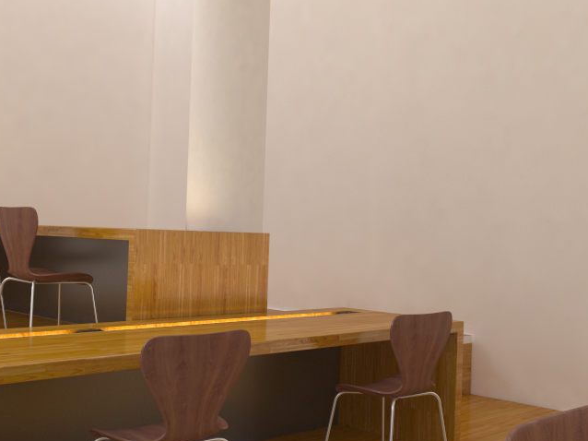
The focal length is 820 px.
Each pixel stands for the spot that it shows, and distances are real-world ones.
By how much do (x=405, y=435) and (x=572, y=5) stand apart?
2693 mm

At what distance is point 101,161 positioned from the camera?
24.5 feet

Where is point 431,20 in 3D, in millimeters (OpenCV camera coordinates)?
(936, -1354, 5509)

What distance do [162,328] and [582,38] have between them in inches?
121

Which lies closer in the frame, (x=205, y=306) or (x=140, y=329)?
(x=140, y=329)

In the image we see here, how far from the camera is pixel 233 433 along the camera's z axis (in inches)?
148

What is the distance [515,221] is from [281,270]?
6.97ft

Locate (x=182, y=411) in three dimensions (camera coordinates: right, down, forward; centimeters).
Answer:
(-31, 54, 234)

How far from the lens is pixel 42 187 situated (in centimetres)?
709

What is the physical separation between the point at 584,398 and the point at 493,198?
1.32m

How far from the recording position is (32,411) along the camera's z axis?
308cm

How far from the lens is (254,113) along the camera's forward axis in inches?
176

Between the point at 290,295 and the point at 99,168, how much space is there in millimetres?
2292

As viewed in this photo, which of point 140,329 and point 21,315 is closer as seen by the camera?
point 140,329

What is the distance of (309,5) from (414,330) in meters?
3.88

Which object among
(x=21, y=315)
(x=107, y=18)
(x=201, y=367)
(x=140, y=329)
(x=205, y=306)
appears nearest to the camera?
(x=201, y=367)

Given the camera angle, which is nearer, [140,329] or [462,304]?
[140,329]

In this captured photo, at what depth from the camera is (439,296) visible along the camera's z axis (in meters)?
5.39

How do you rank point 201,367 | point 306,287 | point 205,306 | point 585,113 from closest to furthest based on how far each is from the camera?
point 201,367 → point 205,306 → point 585,113 → point 306,287

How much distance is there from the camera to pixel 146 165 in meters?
7.81

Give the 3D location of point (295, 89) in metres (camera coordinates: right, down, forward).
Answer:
(0.01, -1.03, 6.44)

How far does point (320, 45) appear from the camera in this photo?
20.5 feet

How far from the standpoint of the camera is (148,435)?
2.46 metres
